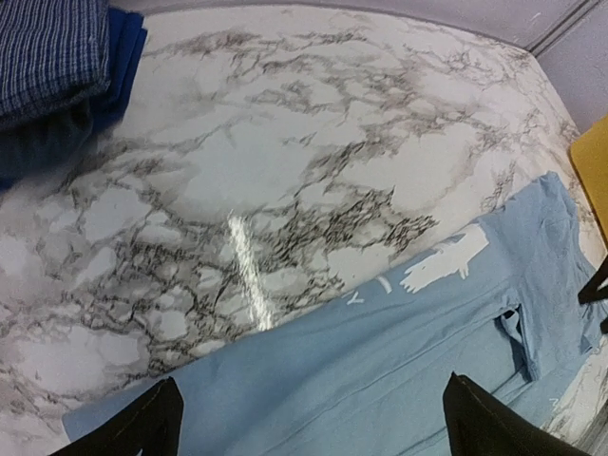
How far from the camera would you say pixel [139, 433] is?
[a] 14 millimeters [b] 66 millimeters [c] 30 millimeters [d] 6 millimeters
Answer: [b]
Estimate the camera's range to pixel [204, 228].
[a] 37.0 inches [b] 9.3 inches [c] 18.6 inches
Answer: [b]
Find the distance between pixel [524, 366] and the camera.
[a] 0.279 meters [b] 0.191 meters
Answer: [a]
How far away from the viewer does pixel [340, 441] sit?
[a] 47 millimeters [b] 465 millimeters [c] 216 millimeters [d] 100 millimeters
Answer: [c]
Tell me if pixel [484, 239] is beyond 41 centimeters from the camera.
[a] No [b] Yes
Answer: [a]
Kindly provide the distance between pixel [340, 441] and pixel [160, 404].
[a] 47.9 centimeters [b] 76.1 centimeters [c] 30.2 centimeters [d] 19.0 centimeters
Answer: [d]
